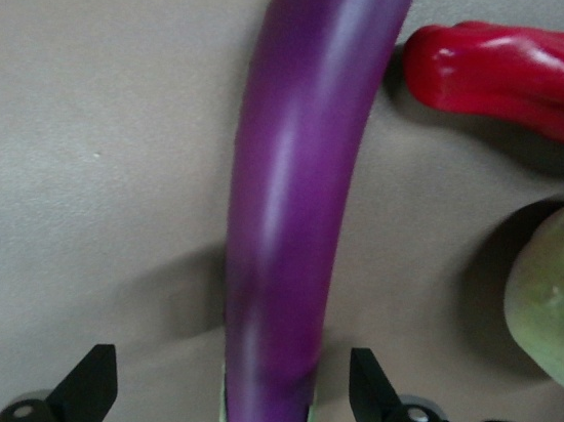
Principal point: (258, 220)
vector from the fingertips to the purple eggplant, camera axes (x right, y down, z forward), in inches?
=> 1.2, -4.5, -2.4
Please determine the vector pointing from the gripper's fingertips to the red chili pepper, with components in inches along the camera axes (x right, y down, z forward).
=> 3.5, -4.2, -1.8
